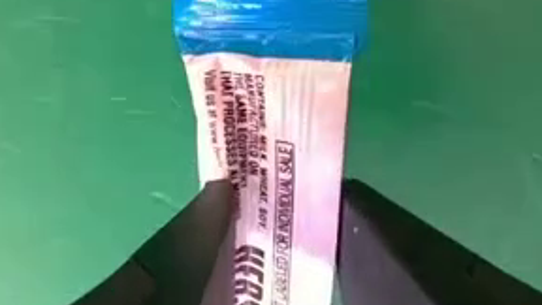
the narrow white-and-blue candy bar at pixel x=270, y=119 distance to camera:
0.103 meters
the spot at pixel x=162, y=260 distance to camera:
0.073 meters
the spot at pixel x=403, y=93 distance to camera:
0.129 meters
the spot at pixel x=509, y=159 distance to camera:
0.132 meters
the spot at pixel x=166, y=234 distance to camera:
0.082 meters
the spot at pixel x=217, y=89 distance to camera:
0.103 meters
